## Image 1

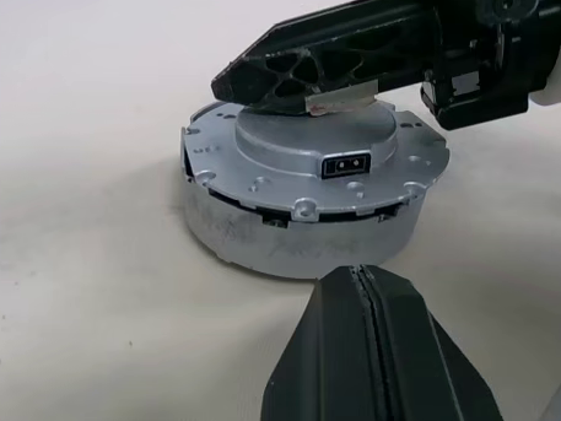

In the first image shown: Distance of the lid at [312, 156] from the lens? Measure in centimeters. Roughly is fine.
Close to 15 centimeters.
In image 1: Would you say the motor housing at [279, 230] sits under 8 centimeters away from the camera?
No.
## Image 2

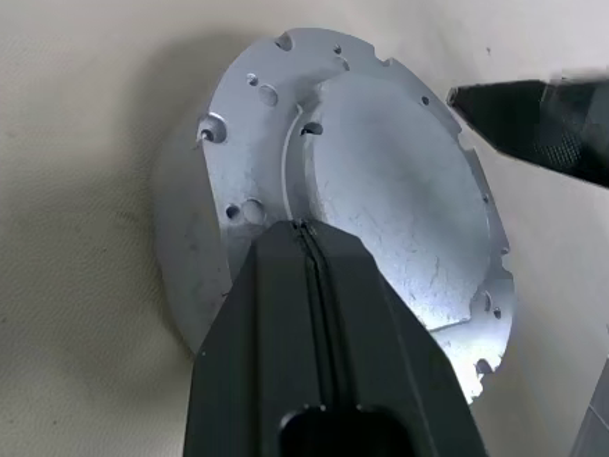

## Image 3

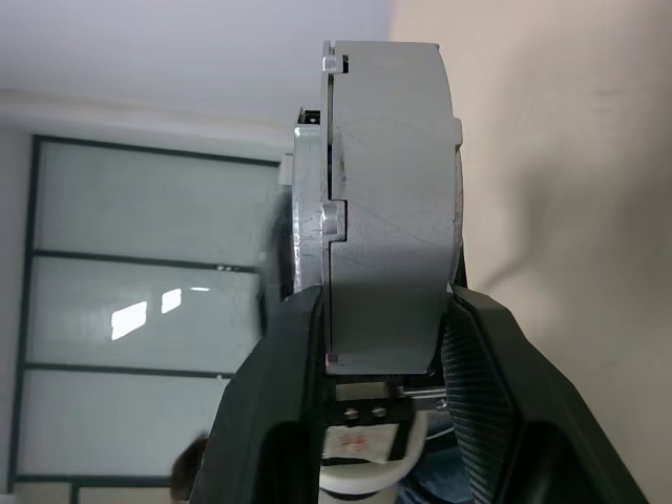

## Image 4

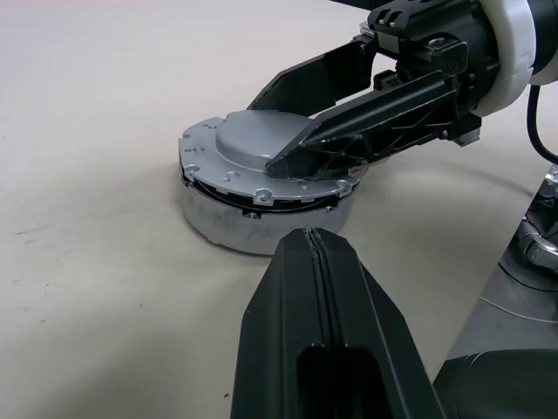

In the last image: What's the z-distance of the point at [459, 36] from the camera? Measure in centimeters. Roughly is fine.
13 centimeters, roughly.
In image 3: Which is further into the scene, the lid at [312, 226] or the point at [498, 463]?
The lid at [312, 226] is more distant.
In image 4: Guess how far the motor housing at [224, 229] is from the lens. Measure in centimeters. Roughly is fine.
15 centimeters from the camera.
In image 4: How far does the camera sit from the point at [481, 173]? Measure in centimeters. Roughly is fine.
The point at [481, 173] sits about 23 centimeters away.
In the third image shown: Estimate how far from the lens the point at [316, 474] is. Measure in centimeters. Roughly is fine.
I'd estimate 7 centimeters.
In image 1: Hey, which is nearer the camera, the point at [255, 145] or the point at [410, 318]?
the point at [410, 318]
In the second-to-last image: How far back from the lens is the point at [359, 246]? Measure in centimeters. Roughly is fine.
Maybe 8 centimeters.
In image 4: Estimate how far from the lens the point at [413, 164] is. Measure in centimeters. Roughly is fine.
It's 22 centimeters away.
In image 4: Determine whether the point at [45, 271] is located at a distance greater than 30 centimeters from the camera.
No.
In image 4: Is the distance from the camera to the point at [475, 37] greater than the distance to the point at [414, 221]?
No.
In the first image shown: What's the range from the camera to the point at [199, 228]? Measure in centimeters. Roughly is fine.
Depth: 16 centimeters.
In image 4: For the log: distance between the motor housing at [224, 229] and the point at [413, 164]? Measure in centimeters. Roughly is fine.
It's about 14 centimeters.
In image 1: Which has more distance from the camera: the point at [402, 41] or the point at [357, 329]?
The point at [402, 41] sits farther back.
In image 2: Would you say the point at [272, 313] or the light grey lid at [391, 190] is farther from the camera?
The light grey lid at [391, 190] lies farther out.
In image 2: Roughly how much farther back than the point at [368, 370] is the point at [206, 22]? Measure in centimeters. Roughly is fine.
Around 8 centimeters, I think.
